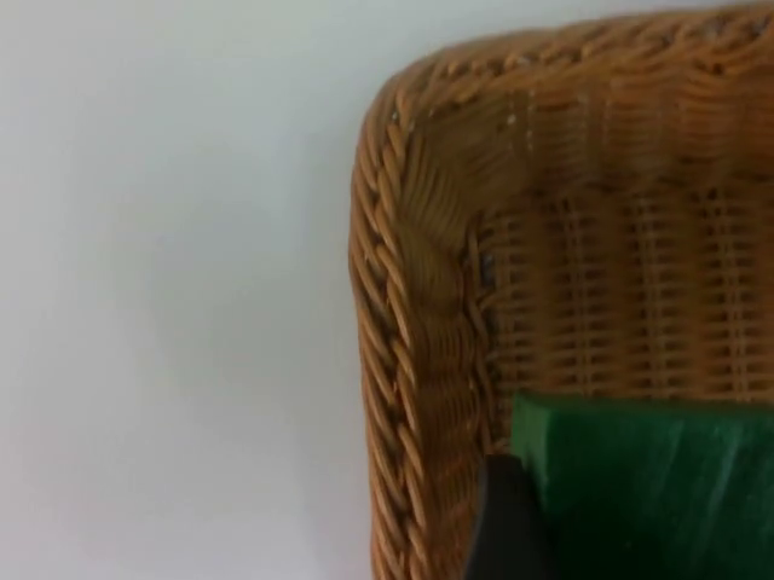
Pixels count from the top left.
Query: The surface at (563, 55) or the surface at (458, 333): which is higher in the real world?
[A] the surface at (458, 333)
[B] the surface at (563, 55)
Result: [B] the surface at (563, 55)
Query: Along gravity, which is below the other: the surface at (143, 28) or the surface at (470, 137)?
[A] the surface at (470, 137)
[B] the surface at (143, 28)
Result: [B] the surface at (143, 28)
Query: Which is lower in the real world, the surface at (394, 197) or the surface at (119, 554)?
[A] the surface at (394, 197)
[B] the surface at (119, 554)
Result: [B] the surface at (119, 554)
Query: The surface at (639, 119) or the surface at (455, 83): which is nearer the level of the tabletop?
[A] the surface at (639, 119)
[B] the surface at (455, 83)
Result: [A] the surface at (639, 119)
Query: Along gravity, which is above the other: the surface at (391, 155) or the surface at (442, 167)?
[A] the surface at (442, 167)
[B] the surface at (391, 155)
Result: [B] the surface at (391, 155)
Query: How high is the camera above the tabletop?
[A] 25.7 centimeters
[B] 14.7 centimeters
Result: [A] 25.7 centimeters
